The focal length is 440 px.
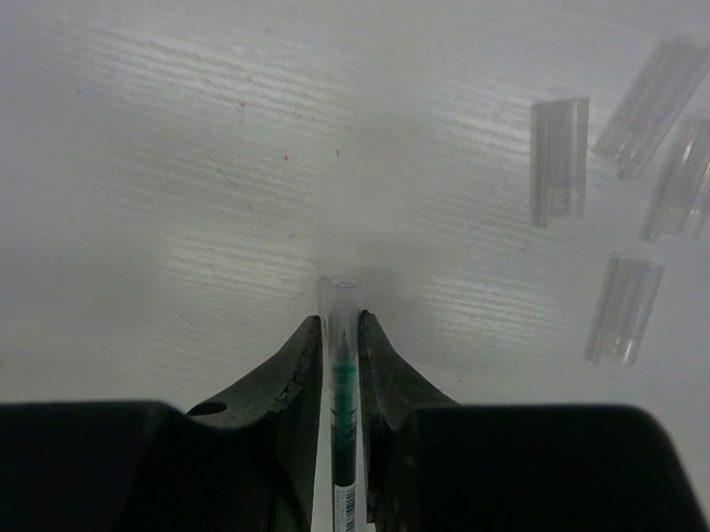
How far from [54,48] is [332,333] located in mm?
139

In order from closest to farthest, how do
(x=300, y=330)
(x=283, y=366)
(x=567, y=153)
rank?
(x=283, y=366) < (x=300, y=330) < (x=567, y=153)

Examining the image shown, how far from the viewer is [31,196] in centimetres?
16.3

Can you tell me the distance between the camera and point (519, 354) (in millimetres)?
176

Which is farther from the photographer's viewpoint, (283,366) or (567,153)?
(567,153)

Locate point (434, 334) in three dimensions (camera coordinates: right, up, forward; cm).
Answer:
(3.1, -2.6, 17.4)

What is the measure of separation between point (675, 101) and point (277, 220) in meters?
0.143

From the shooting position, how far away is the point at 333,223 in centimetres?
16.2

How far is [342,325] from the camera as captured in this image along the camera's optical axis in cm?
17.1

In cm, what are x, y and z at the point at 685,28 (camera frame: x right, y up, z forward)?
(10.6, 7.8, 14.0)

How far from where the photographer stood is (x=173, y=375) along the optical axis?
18.3 cm

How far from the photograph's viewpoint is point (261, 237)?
0.165m

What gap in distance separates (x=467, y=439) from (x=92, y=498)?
2.7 cm

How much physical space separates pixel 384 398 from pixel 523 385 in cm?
12.1

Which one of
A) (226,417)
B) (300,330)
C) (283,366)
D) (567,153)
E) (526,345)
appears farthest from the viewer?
(526,345)

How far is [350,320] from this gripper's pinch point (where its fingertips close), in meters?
0.023

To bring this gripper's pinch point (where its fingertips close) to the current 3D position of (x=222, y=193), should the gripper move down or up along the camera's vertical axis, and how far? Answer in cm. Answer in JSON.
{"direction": "up", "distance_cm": 4.7}

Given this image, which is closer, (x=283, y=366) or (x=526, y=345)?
(x=283, y=366)

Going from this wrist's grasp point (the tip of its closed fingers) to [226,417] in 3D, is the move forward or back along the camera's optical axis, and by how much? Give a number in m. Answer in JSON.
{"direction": "back", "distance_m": 0.080}

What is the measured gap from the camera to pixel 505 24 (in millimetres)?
141

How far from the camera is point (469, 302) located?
17.0 cm

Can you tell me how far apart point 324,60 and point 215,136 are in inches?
1.82

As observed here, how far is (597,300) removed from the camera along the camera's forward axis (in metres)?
0.168

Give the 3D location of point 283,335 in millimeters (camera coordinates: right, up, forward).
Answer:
(-30, -27, 177)

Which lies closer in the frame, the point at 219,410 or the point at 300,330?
the point at 219,410

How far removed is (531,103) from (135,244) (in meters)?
0.153

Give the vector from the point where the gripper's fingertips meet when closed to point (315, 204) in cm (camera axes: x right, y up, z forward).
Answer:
(-1.0, 4.3, 1.1)
